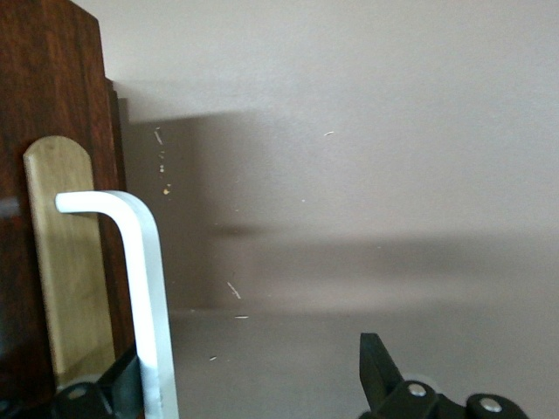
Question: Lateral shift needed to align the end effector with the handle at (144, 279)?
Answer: 3.8 cm left.

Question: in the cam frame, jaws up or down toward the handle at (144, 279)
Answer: Up.

